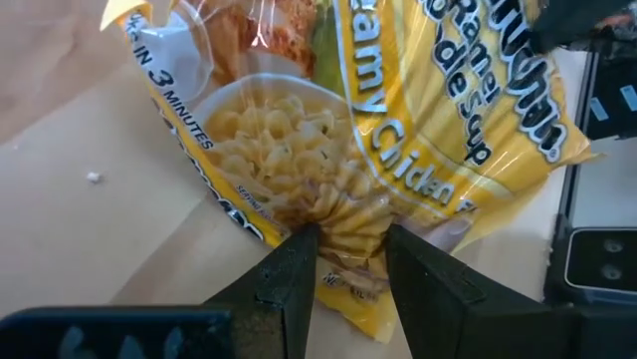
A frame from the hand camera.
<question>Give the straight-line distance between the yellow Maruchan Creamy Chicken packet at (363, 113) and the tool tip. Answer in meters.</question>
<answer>About 0.044 meters</answer>
